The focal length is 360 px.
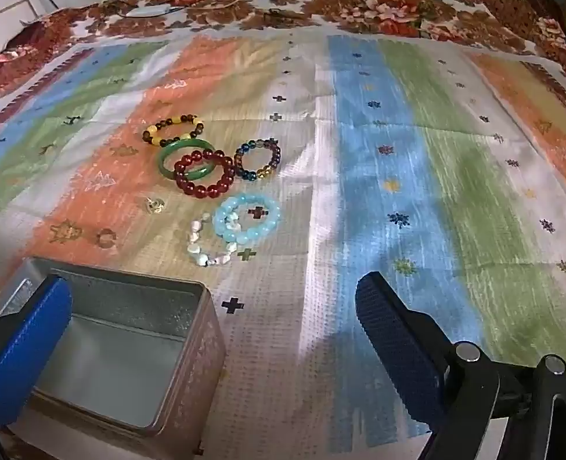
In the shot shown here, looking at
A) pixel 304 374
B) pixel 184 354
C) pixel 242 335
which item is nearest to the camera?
pixel 184 354

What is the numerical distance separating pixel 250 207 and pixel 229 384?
181 mm

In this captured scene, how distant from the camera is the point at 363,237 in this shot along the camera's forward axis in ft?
1.063

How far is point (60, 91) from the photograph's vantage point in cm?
58.8

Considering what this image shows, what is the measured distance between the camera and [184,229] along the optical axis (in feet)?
1.089

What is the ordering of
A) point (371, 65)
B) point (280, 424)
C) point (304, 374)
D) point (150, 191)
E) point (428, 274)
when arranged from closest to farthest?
point (280, 424) → point (304, 374) → point (428, 274) → point (150, 191) → point (371, 65)

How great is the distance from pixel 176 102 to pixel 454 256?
45.2cm

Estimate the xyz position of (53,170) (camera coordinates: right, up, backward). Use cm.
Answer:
(-30.1, 7.3, -39.7)

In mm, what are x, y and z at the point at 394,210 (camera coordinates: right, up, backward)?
(113, 17, -349)

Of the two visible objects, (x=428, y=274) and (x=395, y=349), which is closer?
(x=395, y=349)

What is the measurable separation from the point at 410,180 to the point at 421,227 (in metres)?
0.071

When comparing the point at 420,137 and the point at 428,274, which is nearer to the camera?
the point at 428,274

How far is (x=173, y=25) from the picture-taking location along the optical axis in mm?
853

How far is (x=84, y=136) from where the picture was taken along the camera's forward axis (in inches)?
17.94

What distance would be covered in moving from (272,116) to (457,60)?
50.2 cm

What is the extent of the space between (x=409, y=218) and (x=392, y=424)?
210mm

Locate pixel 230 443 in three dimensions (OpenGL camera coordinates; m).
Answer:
(-0.026, -0.135, -0.193)

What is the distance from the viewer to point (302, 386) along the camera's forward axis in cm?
22.1

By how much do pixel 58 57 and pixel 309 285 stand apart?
942mm

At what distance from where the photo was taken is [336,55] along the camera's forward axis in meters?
0.643

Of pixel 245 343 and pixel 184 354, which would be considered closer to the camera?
pixel 184 354

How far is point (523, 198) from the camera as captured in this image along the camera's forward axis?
1.170ft

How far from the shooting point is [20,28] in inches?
35.87
